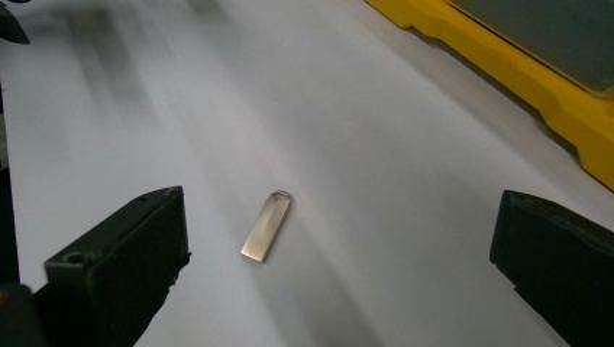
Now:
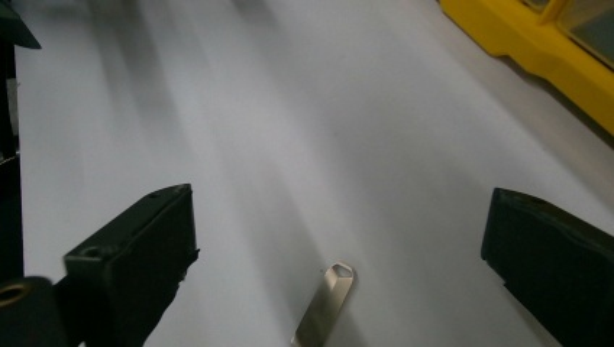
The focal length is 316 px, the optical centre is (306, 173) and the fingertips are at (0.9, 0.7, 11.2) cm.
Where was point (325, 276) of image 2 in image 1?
[267, 201]
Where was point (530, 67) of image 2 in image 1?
[427, 31]
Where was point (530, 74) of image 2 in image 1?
[429, 37]
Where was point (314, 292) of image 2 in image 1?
[258, 213]
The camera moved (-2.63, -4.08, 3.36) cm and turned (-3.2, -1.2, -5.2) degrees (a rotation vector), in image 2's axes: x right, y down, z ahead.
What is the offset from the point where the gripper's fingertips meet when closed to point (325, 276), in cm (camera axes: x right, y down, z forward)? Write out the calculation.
In image 1: (267, 201)
Lens distortion: small
Without the rotation = (267, 201) rotated by (3.2, 1.2, 5.2) degrees = (272, 180)
Parallax in y = 180 − 276 = -96 px
Pixels from centre = 180 − 173 = 7 px
Depth = (focal length × move down − pixels from centre × move ahead) / parallax = (316 × (-4.08) − 7 × 3.36) / (-96) = (-1289.28 − 23.52) / (-96) = -1312.8 / (-96) = 13.7 cm
Right of the camera = (x − centre x) × depth / focal length = (325 − 306) × 13.7 / 316 = 0.8 cm
Down from the camera = (y − centre y) × depth / focal length = (276 − 173) × 13.7 / 316 = 4.5 cm
Offset = (right, down, depth) − fingertips = (0.8, 4.5, 13.7) − (0.9, 0.7, 11.2) = (-0.1, 3.8, 2.5) cm
Between the fingers? no
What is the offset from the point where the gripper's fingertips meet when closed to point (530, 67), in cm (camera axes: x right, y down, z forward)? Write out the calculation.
In image 1: (427, 31)
Lens distortion: small
Without the rotation = (427, 31) rotated by (3.2, 1.2, 5.2) degrees = (452, 20)
Parallax in x = 452 − 530 = -78 px
Pixels from centre = 452 − 306 = 146 px
Depth = (focal length × move right − pixels from centre × move ahead) / parallax = (316 × (-2.63) − 146 × 3.36) / (-78) = (-831.08 − 490.56) / (-78) = -1321.64 / (-78) = 16.9 cm
Right of the camera ≈ 12.1 cm
Down from the camera ≈ -5.8 cm
Offset = (right, down, depth) − fingertips = (12.1, -5.8, 16.9) − (0.9, 0.7, 11.2) = (11.2, -6.5, 5.7) cm
Between the fingers? no
